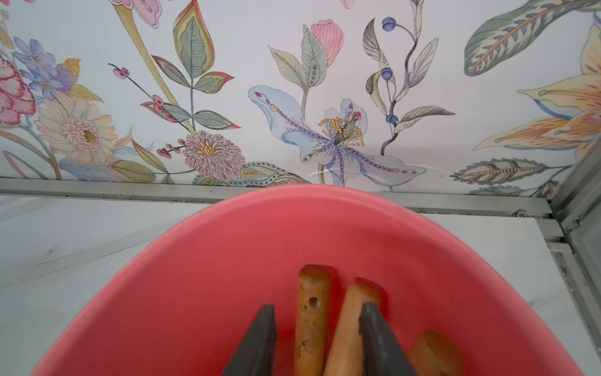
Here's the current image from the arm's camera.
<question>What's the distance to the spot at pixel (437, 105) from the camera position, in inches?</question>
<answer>The depth is 11.2 inches.</answer>
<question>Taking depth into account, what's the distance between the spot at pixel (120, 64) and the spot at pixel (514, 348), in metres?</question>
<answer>Roughly 0.405 metres.</answer>
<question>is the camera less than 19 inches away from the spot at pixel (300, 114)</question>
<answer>yes</answer>
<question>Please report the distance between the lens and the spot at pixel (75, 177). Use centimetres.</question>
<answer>48.6 centimetres or so.</answer>
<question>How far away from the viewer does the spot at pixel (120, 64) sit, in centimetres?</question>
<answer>It's roughly 32.0 centimetres from the lens.</answer>
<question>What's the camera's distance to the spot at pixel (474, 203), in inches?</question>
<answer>Maybe 13.8 inches.</answer>
